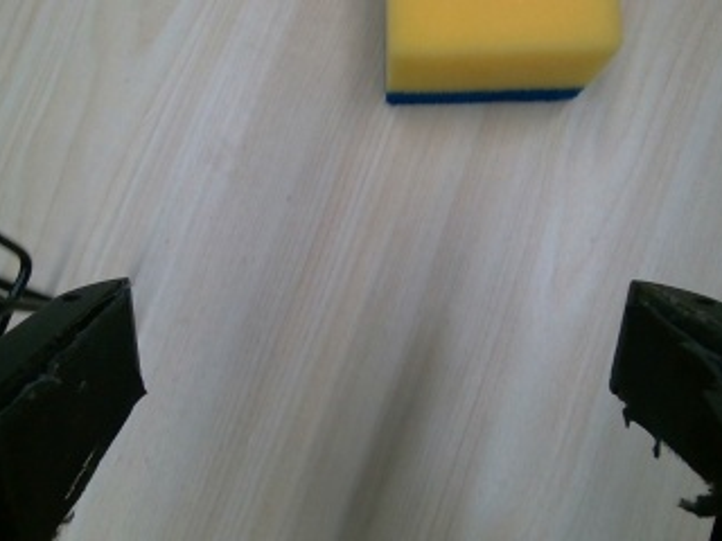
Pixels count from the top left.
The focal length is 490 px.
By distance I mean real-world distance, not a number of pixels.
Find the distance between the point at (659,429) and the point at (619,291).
approx. 99 mm
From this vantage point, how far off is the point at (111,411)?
approx. 77 mm
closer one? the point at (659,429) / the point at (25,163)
the point at (659,429)
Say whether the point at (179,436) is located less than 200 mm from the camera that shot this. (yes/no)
yes
